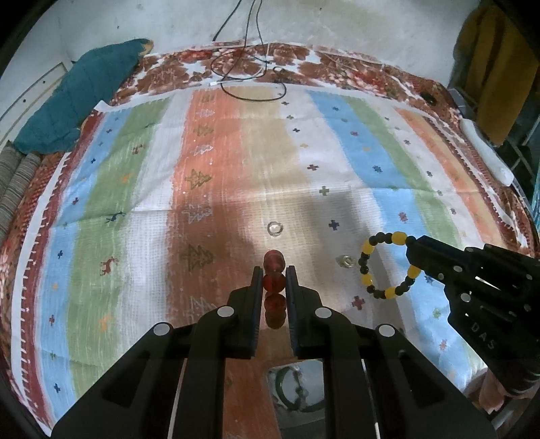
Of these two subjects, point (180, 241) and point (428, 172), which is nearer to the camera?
point (180, 241)

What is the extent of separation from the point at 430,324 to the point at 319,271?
0.20 meters

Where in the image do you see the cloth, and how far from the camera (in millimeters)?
[236, 162], 340 millimeters

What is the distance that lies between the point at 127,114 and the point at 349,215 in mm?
608

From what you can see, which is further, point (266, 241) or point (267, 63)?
point (267, 63)

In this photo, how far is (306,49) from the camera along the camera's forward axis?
637 mm

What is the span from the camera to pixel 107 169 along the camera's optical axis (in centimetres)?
30.9

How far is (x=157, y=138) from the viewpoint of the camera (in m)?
0.36

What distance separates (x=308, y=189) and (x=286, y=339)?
0.722 ft

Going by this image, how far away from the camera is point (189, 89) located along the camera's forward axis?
1.563ft

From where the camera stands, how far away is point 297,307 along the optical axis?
0.262ft

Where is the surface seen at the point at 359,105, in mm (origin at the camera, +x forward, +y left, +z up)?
(532, -267, 365)

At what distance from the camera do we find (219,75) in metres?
0.52

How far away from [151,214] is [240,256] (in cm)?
14.9

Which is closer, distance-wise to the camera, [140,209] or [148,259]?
[148,259]

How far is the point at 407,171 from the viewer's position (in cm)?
38.9

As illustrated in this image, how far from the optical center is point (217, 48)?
608mm

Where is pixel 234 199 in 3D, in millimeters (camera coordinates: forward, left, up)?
(300, 57, 35)
